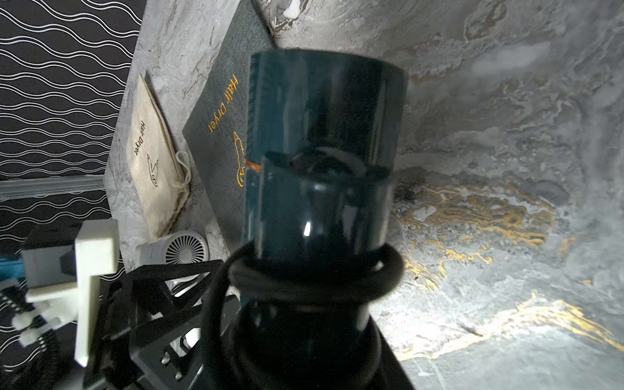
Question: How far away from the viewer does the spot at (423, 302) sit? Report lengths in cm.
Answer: 18.8cm.

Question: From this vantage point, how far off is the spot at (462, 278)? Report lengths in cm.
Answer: 17.0cm.

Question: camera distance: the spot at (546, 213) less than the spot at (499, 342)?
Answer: Yes.

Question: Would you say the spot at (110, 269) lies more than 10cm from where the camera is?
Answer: Yes.

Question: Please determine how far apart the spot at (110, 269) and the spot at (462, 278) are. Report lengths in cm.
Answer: 24.4cm.

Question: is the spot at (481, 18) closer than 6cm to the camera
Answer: No.

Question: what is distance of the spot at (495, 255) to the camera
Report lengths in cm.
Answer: 15.7cm.

